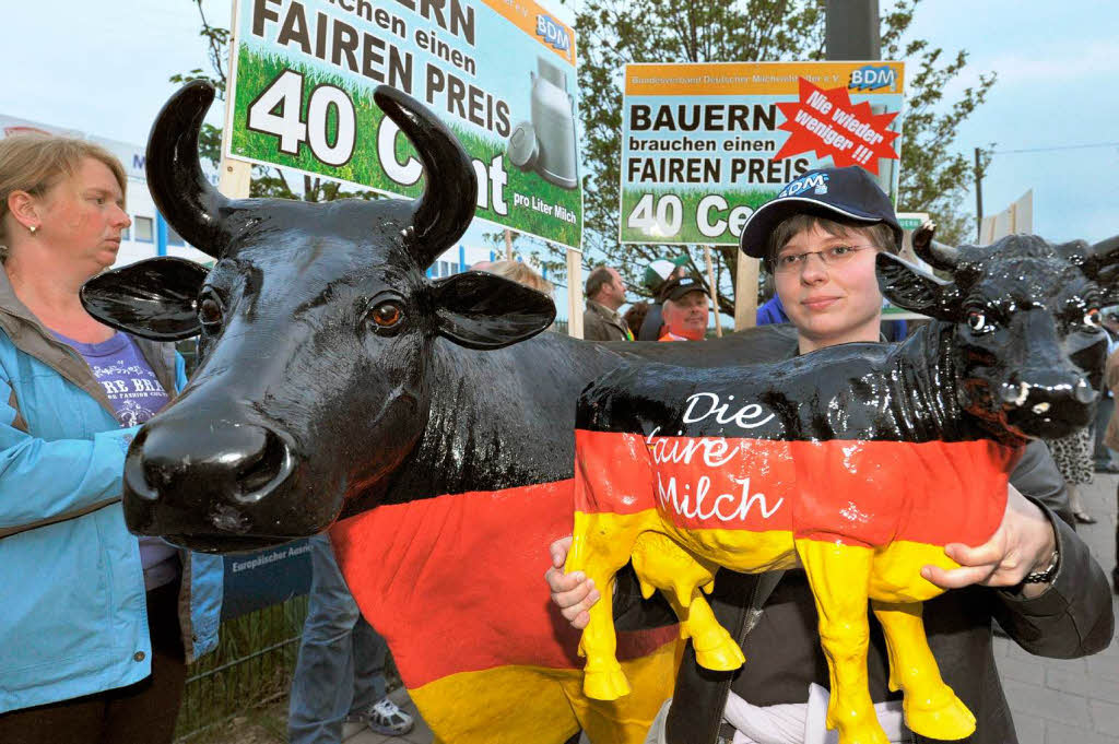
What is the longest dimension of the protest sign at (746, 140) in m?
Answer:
0.90 m
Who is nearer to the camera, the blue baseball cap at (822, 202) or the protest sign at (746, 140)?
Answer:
the blue baseball cap
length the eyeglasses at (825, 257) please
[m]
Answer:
0.13 m
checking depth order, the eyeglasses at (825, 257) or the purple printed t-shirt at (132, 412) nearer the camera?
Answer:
the eyeglasses
